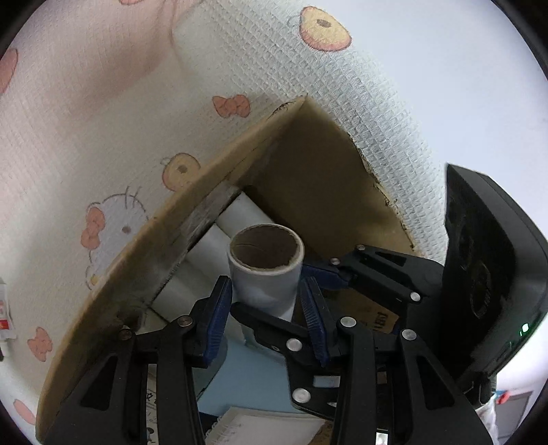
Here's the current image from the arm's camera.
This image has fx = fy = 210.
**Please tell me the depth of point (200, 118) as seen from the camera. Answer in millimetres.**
264 mm

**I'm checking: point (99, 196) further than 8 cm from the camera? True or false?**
true

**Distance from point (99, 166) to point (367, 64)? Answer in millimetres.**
341 mm

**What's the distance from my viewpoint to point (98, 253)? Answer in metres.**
0.192 m

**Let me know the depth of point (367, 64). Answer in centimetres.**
14.5 cm

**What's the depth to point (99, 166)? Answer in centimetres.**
20.4 cm

